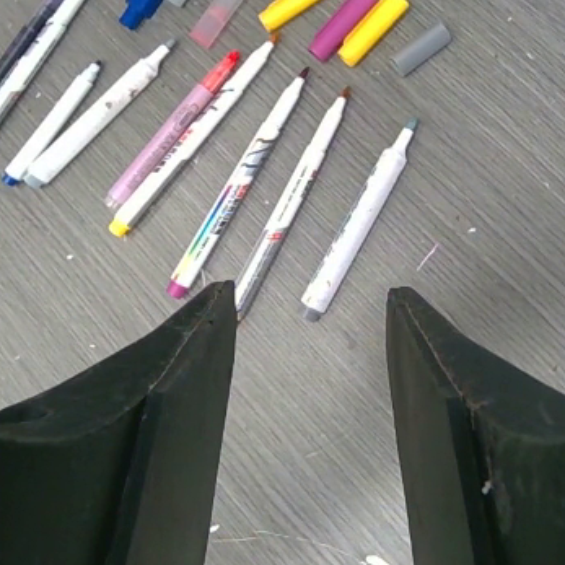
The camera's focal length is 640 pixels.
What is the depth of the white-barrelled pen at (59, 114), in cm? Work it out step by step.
Real size ≈ 8.4 cm
Edges: (6, 183), (100, 63)
Size in the image = √((100 − 6)² + (183 − 63)²) = 152 px
Distance from the camera = focal length × real size ÷ size in the image = 640 × 8.4 ÷ 152 = 35.4 cm
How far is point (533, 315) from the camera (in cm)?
29.9
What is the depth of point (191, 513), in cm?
9.9
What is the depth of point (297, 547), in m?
0.305
